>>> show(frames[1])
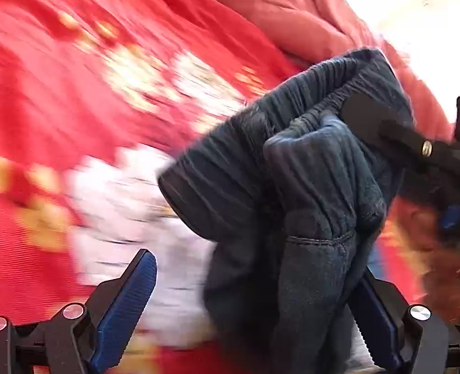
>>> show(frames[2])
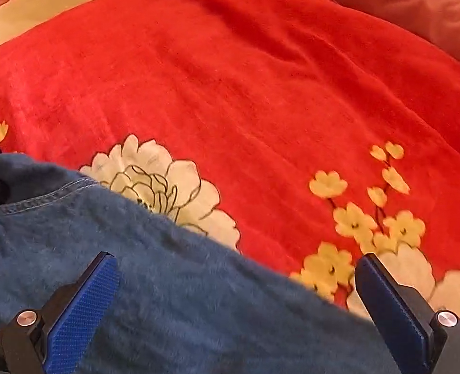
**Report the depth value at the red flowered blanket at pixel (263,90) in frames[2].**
22.1 cm

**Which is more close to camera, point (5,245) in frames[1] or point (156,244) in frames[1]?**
point (5,245) in frames[1]

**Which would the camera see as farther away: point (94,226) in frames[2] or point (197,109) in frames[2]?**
point (197,109) in frames[2]

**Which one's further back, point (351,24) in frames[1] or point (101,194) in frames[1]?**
point (351,24) in frames[1]

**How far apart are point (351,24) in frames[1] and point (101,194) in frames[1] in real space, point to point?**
76.5 cm

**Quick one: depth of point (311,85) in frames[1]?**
10.6 cm

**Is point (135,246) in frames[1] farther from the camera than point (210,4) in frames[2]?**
no

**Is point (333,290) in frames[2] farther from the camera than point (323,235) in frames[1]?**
yes

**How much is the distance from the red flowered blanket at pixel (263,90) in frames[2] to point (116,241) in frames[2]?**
15.9 cm

